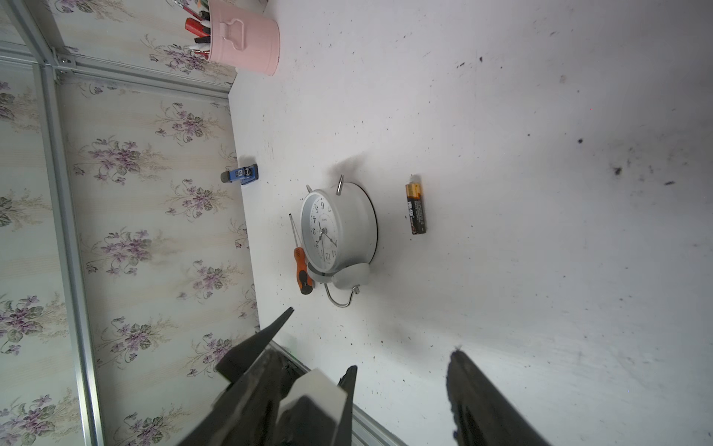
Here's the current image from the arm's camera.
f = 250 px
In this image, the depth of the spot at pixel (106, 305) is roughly 25.0 inches.
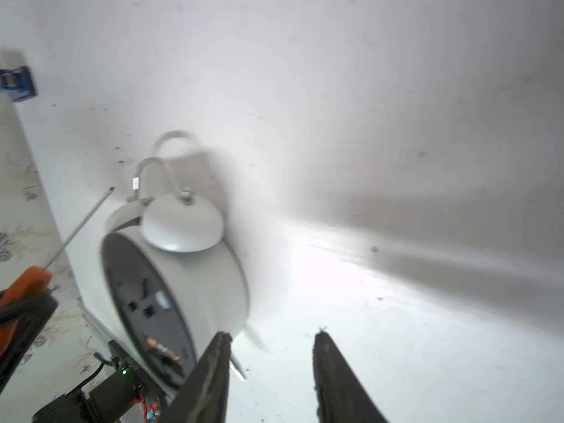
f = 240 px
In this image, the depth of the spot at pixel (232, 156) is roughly 5.6 inches.
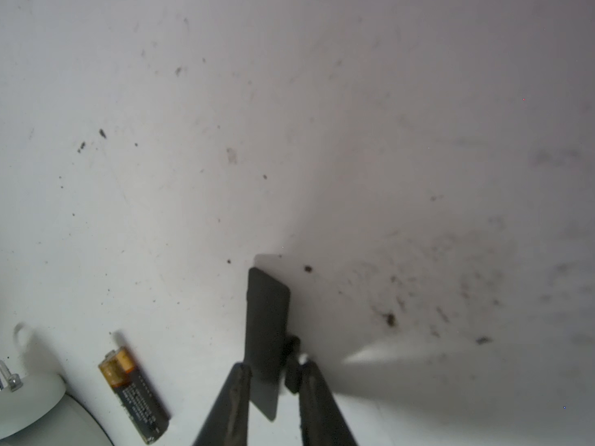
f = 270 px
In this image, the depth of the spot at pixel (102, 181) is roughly 4.2 inches.
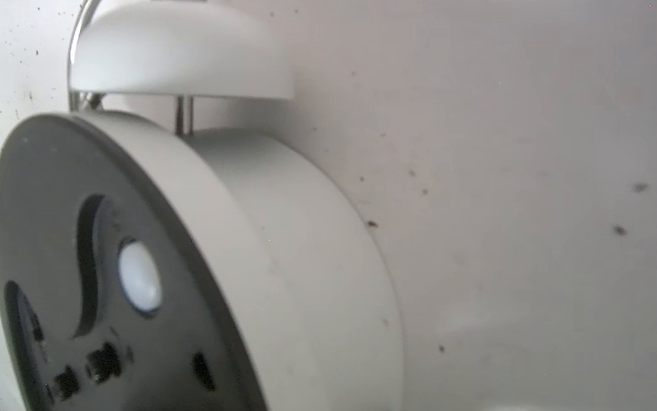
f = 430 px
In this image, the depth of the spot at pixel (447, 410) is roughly 4.1 inches.
